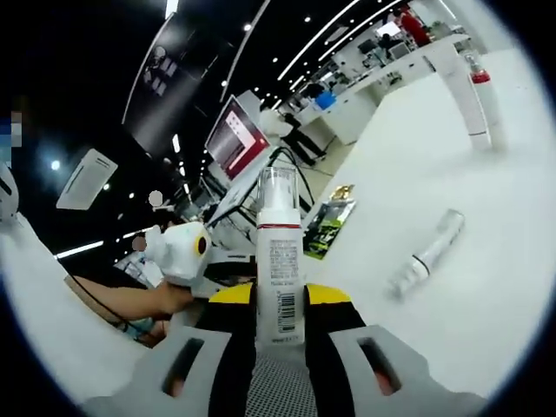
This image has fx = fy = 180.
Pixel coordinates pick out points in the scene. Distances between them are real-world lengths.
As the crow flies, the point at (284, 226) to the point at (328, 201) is 0.38 m.
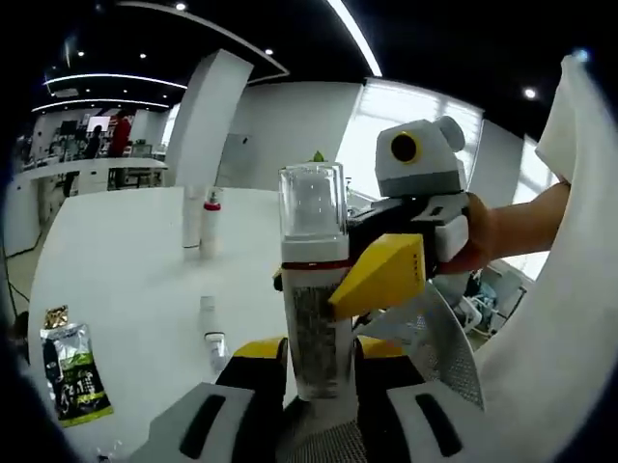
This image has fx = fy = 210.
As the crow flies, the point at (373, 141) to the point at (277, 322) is 2.66 m.
